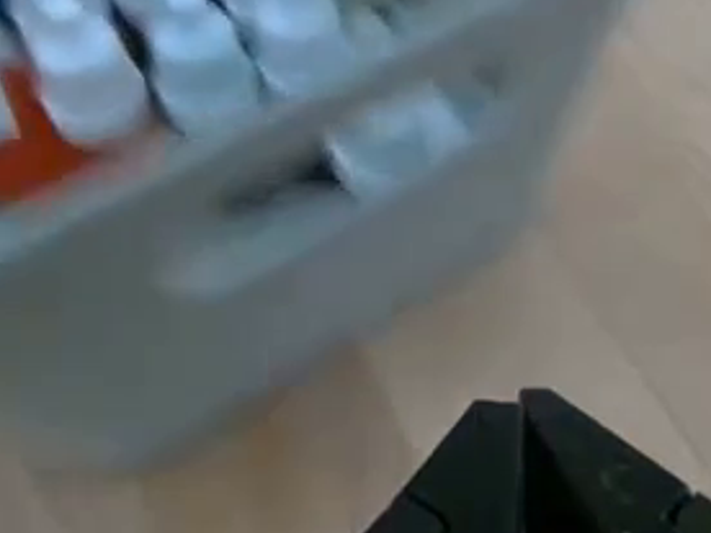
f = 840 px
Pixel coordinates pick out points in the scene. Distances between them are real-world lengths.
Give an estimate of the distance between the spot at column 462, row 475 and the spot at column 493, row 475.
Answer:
About 3 mm
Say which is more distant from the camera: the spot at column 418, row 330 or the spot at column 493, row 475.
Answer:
The spot at column 418, row 330
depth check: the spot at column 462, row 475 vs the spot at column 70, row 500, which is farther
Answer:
The spot at column 70, row 500
